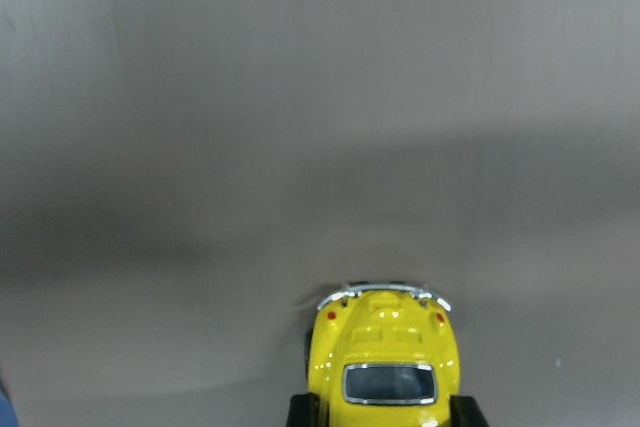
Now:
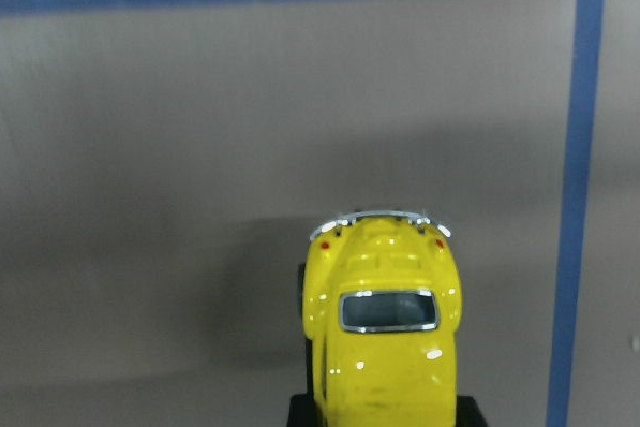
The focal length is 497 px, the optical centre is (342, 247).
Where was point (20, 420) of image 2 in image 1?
[39, 289]
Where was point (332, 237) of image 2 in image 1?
moved
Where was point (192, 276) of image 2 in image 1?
[250, 103]
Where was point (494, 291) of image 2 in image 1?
[629, 140]
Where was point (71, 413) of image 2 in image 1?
[99, 284]
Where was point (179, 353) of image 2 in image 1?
[231, 208]
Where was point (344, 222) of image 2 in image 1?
moved
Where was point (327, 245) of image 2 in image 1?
moved
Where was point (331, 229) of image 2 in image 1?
moved
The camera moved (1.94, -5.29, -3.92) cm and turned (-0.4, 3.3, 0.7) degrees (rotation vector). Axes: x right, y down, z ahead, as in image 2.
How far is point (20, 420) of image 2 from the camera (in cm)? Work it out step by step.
Match in image 1: (39, 289)
Lens distortion: small
With the camera's turn undone = (39, 289) rotated by (0.4, -3.3, -0.7) degrees = (-1, 291)
Shift in y = 291 - 420 = -129 px
Pixels from centre = 291 - 247 = 44 px
Depth = (focal length * move down - pixels from centre * move ahead) / shift = (497 * (-5.29) - 44 * (-3.92)) / (-129) = (-2629.13 - (-172.48)) / (-129) = -2456.65 / (-129) = 19.0 cm
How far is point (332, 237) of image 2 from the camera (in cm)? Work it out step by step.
Match in image 1: it moved, so can't triangulate
Depth: about 14.0 cm
